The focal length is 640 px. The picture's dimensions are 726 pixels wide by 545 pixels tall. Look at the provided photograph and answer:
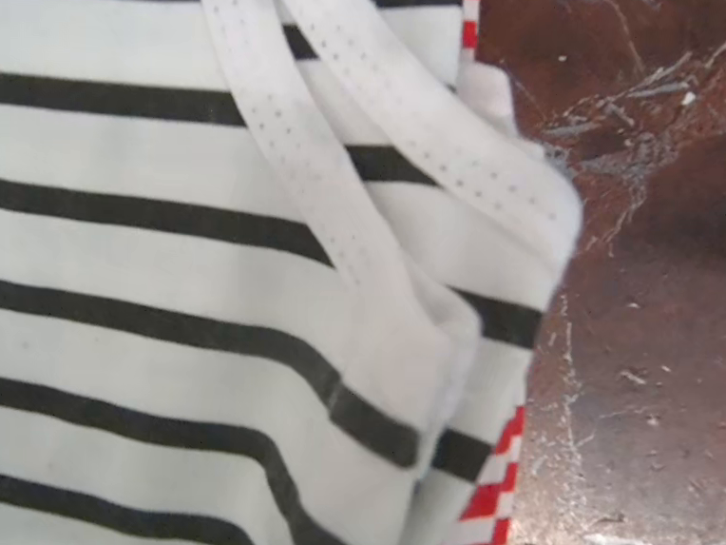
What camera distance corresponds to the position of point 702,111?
155mm

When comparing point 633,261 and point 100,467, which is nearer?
point 100,467

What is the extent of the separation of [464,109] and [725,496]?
0.389 ft

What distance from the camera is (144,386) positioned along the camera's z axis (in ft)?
0.373

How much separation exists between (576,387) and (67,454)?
4.58 inches

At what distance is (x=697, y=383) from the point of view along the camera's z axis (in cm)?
16.1

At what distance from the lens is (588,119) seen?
155 millimetres

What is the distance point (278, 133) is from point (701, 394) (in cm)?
11.9

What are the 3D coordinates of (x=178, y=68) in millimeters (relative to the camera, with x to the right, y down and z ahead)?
(-32, -33, 107)

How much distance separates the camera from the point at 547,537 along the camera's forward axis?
16.6 cm

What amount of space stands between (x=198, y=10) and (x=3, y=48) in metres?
0.036

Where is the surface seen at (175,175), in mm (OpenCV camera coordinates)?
(-33, -16, 109)

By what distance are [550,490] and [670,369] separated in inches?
1.53

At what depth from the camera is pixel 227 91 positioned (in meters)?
0.107

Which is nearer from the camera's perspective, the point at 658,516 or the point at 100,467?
the point at 100,467

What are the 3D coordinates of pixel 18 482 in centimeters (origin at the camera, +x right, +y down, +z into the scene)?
(-6.6, 3.8, 11.4)

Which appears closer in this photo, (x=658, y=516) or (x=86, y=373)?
(x=86, y=373)

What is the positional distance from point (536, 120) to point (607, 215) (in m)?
0.026

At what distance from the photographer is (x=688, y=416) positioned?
162 mm

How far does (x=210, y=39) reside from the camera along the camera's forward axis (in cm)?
10.6

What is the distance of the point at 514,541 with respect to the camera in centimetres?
16.6
